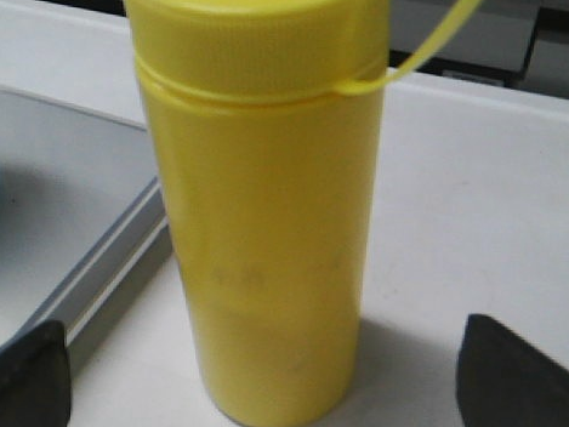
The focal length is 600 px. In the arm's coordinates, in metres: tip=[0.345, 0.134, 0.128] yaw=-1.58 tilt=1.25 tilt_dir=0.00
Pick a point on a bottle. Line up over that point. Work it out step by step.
Bottle: pixel (256, 16)
Going straight down, the gripper lands: below the picture
Error right in the picture ~ -0.002 m
Error up in the picture ~ 0.037 m
Picture right, in the arm's axes = (cos(yaw), sin(yaw)) = (cos(-1.58), sin(-1.58)) = (-0.009, -1.000)
Picture up, in the arm's axes = (-sin(yaw), cos(yaw)) = (1.000, -0.009)
Move = error right * picture right + error up * picture up = -0.002 * (-0.009, -1.000) + 0.037 * (1.000, -0.009) = (0.037, 0.002) m
Goal = tip + move = (0.345, 0.134) + (0.037, 0.002) = (0.382, 0.136) m
Distance to move = sqrt(0.037**2 + 0.002**2) = 0.037 m
Already lined up (within 0.02 m)? 0.037 >= 0.02, so no
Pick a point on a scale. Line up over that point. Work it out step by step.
Scale: pixel (75, 216)
Going straight down, the gripper lands: below the picture
Error right in the picture ~ -0.088 m
Error up in the picture ~ 0.126 m
Picture right, in the arm's axes = (cos(yaw), sin(yaw)) = (cos(-1.58), sin(-1.58)) = (-0.009, -1.000)
Picture up, in the arm's axes = (-sin(yaw), cos(yaw)) = (1.000, -0.009)
Move = error right * picture right + error up * picture up = -0.088 * (-0.009, -1.000) + 0.126 * (1.000, -0.009) = (0.127, 0.087) m
Goal = tip + move = (0.345, 0.134) + (0.127, 0.087) = (0.472, 0.221) m
Distance to move = sqrt(0.127**2 + 0.087**2) = 0.154 m
Already lined up (within 0.02 m)? 0.154 >= 0.02, so no
